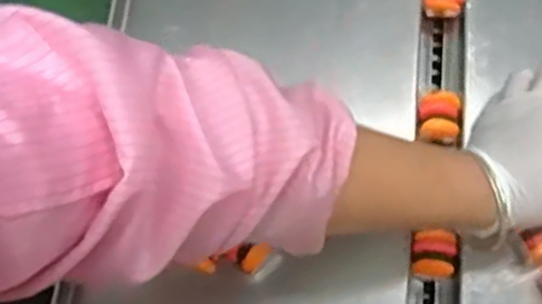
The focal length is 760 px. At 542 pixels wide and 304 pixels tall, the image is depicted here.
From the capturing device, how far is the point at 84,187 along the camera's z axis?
13.02 inches

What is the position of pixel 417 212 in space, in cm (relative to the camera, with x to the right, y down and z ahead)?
(8.7, 3.6, 44.8)

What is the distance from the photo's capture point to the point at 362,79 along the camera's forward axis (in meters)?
0.558

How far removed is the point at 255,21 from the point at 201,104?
0.224 meters

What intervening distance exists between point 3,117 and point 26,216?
0.128 feet

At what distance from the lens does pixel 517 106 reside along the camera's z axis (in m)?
0.501

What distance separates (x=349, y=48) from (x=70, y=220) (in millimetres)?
297

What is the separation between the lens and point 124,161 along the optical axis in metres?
0.331

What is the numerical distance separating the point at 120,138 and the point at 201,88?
2.54 inches

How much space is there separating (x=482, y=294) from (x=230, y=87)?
0.245 metres

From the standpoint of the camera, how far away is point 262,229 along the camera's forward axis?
0.410 m

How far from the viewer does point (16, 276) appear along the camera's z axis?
338 millimetres

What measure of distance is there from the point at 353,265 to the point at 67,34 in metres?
0.272

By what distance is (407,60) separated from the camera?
55.5 cm

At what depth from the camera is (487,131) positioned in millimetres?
505

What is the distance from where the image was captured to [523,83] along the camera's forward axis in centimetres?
51.2

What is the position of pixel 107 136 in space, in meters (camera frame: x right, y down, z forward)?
(-0.072, -0.007, 0.345)

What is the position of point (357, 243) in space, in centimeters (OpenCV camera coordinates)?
(6.0, 6.2, 52.6)
